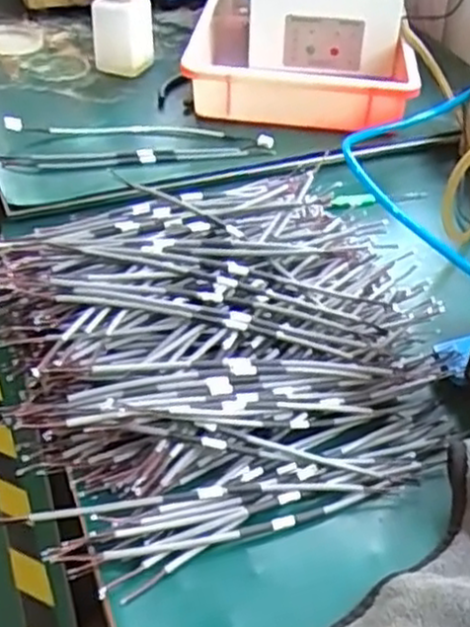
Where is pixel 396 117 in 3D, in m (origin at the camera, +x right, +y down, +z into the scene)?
(0.171, -0.208, 0.772)

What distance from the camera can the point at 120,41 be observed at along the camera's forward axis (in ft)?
2.83

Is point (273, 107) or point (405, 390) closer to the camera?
point (405, 390)

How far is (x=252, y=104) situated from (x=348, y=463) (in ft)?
1.41

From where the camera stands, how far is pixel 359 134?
74.4 centimetres

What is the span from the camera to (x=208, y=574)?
1.429ft

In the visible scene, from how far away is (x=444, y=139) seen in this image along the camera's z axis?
0.78m

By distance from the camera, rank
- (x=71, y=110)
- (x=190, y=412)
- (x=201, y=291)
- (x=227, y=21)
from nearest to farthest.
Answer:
(x=190, y=412) → (x=201, y=291) → (x=71, y=110) → (x=227, y=21)

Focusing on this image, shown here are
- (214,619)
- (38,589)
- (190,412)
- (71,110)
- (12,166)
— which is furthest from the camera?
(38,589)

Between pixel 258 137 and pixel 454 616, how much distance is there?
0.51 metres

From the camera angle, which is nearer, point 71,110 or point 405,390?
point 405,390

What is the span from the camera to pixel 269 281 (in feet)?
1.70

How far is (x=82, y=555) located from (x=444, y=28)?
2.599 feet

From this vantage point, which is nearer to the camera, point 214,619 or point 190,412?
point 214,619

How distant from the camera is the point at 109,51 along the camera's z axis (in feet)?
2.86

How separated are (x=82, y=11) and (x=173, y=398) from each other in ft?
2.28

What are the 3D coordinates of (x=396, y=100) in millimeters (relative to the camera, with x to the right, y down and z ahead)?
(166, -220, 750)

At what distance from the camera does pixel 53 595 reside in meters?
1.21

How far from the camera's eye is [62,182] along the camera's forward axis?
689mm

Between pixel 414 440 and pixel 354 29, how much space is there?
51.6 centimetres

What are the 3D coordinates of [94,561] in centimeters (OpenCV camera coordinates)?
(-7.7, 13.7, 43.0)

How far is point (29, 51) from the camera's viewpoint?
2.943 feet

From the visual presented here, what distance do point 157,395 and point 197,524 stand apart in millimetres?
82
